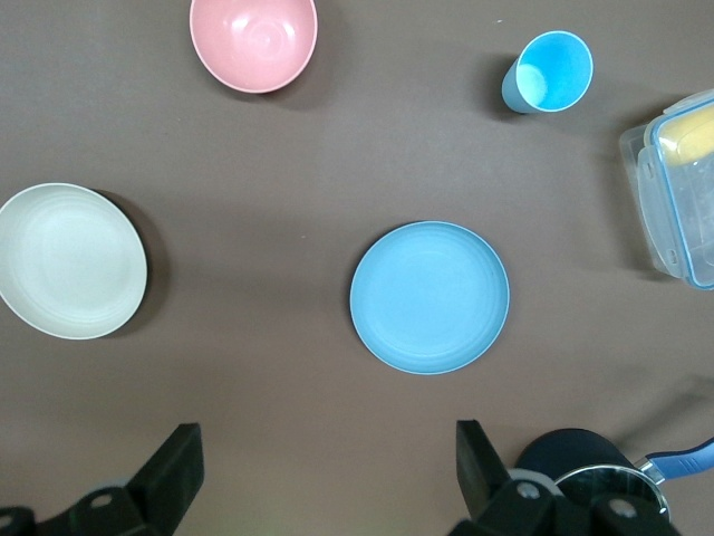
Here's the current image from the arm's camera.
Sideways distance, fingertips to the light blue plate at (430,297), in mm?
Right by 106 millimetres
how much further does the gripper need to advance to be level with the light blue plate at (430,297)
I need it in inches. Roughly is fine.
16 inches
